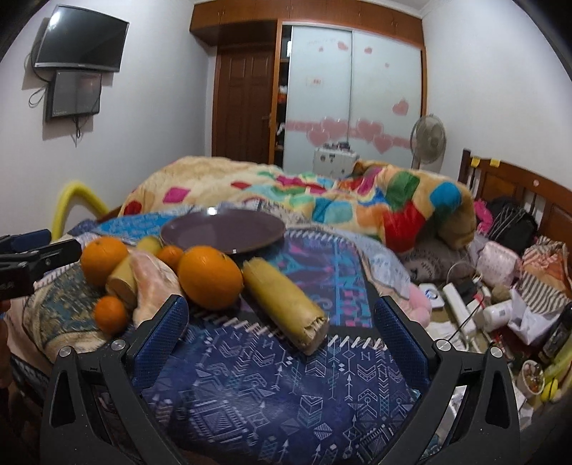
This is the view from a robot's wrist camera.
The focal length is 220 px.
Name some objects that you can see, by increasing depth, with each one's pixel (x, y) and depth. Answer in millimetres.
1. orange fruit: [110, 315]; 137 mm
2. yellow corn cob: [305, 324]; 154 mm
3. raw chicken piece: [156, 282]; 172 mm
4. orange fruit: [210, 278]; 175 mm
5. orange fruit: [99, 258]; 181 mm
6. orange fruit: [171, 255]; 229 mm
7. purple plate: [230, 231]; 356 mm
8. white case: [430, 290]; 516 mm
9. colorful blanket: [390, 204]; 681 mm
10. electric fan: [428, 140]; 1341 mm
11. white case: [335, 164]; 1705 mm

